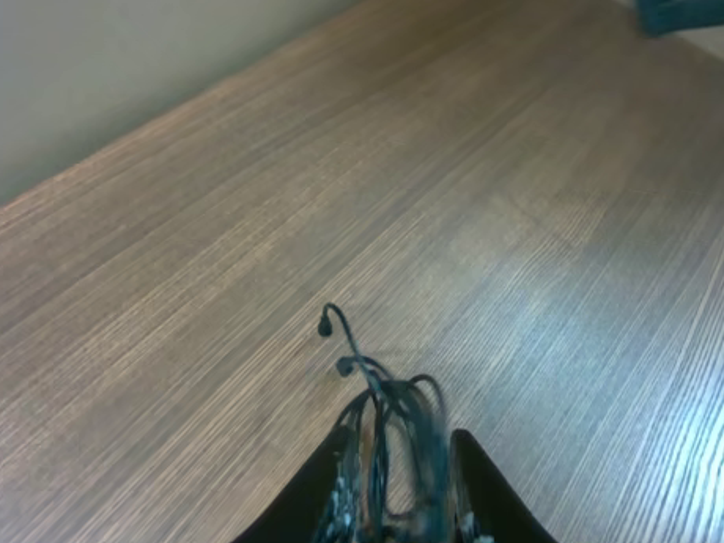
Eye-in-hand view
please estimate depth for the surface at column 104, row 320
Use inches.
15.0 in
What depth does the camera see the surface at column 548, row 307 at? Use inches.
17.0 in
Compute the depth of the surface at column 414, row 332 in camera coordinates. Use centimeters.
40.3 cm
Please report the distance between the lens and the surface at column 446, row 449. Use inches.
14.1 in
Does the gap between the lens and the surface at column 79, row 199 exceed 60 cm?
nope
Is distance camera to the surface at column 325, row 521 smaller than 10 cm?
yep
